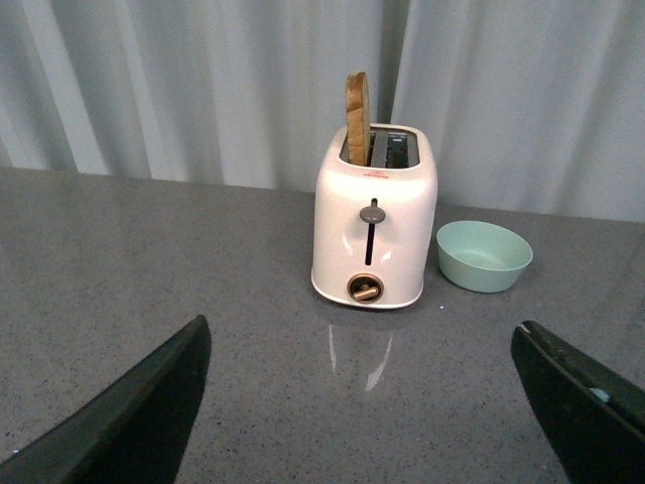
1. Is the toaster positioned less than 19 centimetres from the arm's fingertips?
Nope
